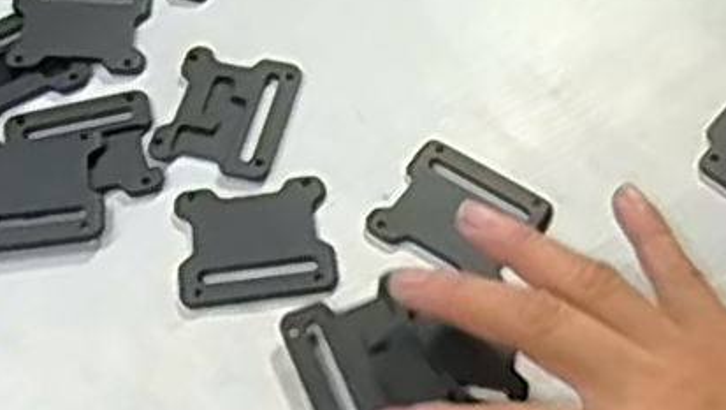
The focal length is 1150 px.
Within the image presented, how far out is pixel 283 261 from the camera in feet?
1.242

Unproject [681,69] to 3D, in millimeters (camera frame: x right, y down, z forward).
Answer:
(119, -51, 427)

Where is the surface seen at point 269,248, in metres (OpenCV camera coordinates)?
(-0.031, 0.015, 0.381)

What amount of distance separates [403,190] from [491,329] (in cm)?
8.2

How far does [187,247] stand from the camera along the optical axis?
1.260 feet

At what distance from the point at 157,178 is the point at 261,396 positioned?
89 mm

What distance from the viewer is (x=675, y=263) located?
35.1 cm

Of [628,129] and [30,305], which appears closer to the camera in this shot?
[30,305]

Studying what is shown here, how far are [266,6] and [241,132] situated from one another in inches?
2.39

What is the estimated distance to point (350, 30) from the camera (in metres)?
0.435

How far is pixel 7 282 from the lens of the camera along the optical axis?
0.378m

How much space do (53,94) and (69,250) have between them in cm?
6.7

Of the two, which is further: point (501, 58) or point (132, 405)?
point (501, 58)

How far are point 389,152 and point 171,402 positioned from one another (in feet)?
0.380

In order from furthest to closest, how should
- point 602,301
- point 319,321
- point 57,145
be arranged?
point 57,145 > point 319,321 > point 602,301

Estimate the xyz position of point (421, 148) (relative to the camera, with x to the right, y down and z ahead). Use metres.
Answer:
(0.020, -0.020, 0.403)

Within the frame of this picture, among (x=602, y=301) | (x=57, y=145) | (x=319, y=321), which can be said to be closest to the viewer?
(x=602, y=301)

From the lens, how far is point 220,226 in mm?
387

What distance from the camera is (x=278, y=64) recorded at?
16.62 inches

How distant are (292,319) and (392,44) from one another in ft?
0.404

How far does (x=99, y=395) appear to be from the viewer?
1.175ft

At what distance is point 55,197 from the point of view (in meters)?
0.390

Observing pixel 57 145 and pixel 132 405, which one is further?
pixel 57 145
